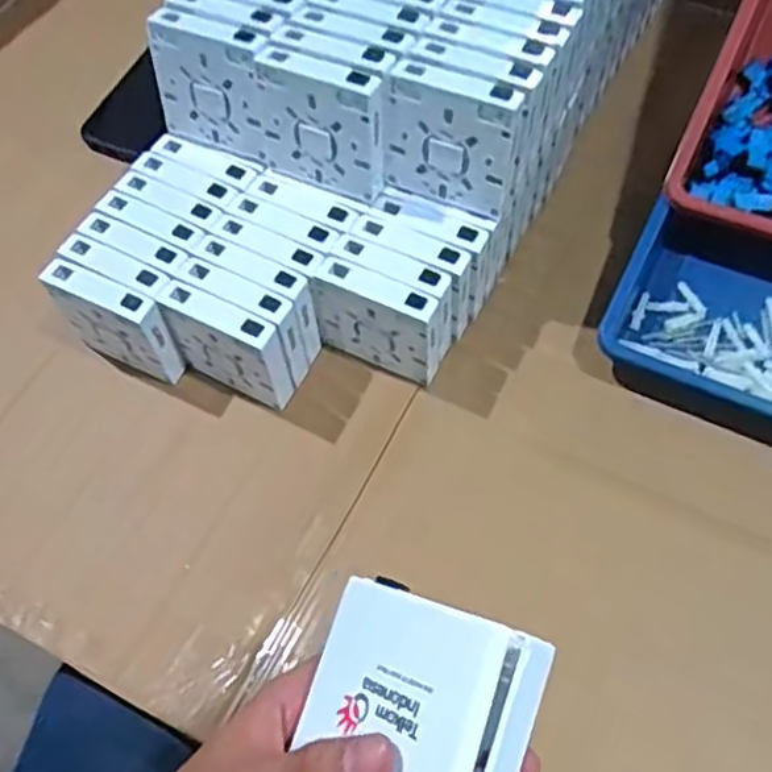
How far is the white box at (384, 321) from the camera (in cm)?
55.7
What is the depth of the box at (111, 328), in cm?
56.5
